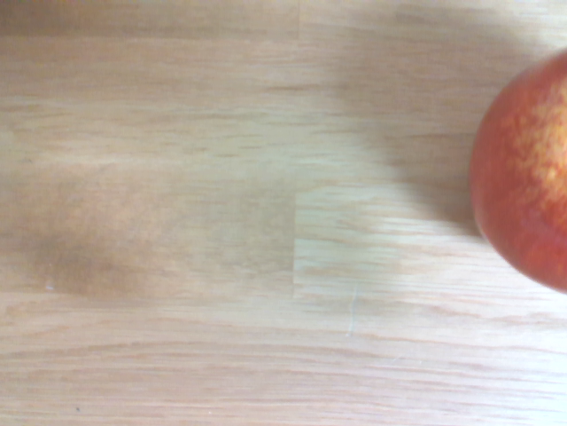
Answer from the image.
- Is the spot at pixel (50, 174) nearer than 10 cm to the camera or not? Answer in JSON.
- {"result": false}
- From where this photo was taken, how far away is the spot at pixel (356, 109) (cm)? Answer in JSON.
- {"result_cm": 20.9}
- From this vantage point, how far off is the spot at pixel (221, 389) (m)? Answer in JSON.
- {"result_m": 0.211}
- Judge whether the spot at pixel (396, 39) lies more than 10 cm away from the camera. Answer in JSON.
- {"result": true}
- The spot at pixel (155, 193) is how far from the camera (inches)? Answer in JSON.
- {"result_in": 8.3}
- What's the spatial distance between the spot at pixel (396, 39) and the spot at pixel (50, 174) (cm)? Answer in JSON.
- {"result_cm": 14.4}
